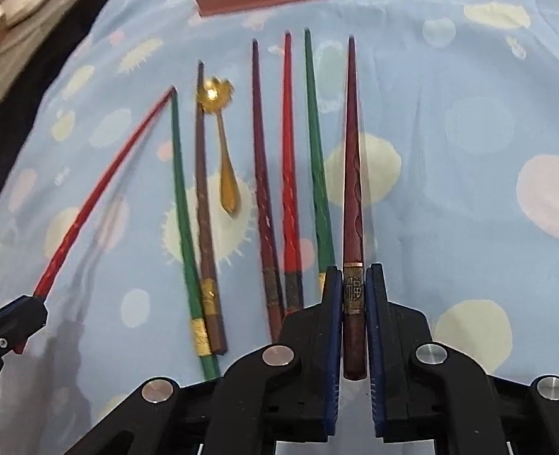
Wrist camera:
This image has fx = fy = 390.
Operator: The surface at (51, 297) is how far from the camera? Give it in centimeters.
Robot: 25.8
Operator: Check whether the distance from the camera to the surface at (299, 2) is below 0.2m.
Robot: no
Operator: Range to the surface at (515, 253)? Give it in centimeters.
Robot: 15.5
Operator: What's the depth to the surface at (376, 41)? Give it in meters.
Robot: 0.249
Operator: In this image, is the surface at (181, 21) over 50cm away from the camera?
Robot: no
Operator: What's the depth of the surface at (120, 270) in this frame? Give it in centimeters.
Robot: 24.4
